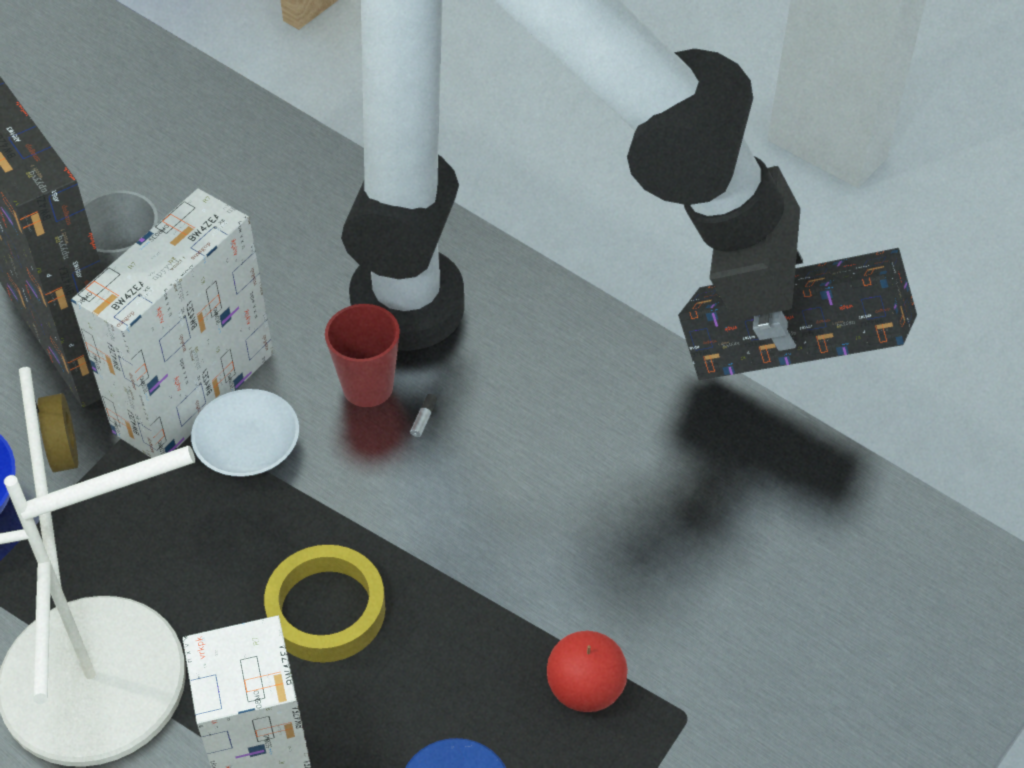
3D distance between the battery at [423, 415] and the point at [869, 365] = 1.04 metres
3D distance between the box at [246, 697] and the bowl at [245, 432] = 0.41 metres
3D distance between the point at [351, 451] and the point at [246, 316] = 0.15 metres
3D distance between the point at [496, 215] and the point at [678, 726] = 1.33 metres
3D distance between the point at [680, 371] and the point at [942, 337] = 0.96 metres
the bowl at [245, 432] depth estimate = 1.55 metres
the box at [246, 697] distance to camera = 1.18 metres
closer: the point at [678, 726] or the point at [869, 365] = the point at [678, 726]
